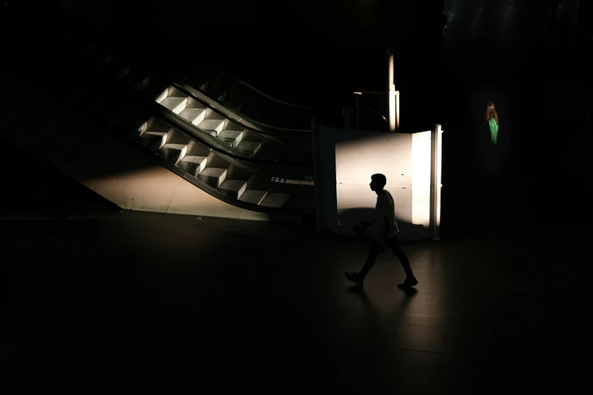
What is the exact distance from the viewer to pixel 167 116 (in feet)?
39.9

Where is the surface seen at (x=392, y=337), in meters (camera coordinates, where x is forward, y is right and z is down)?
(6.80, 0.96, 1.39)

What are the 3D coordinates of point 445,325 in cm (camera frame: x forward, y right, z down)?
(701, 153, 131)

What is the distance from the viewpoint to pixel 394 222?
7.86 metres

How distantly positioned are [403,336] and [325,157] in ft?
13.4

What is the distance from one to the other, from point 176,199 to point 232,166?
117 centimetres

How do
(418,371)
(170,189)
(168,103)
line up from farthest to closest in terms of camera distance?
1. (168,103)
2. (170,189)
3. (418,371)

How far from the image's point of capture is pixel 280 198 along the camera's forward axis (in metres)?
11.6

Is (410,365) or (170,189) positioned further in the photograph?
(170,189)

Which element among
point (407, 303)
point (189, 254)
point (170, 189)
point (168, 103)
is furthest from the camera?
point (168, 103)

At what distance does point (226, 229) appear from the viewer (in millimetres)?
10664

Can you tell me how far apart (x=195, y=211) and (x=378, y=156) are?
348cm

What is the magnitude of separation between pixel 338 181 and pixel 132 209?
12.8 feet

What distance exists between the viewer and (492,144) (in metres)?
14.6

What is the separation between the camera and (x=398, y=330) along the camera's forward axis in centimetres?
695

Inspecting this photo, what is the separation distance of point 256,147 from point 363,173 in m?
4.23

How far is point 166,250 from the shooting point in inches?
381

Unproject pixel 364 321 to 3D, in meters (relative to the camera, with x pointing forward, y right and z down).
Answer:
(7.19, 0.72, 1.30)

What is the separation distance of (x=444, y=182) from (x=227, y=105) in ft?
16.4

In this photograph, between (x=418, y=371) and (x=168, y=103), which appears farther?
(x=168, y=103)

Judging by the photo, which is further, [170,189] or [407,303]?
[170,189]

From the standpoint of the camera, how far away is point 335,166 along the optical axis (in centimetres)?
1004

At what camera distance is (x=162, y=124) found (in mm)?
12320
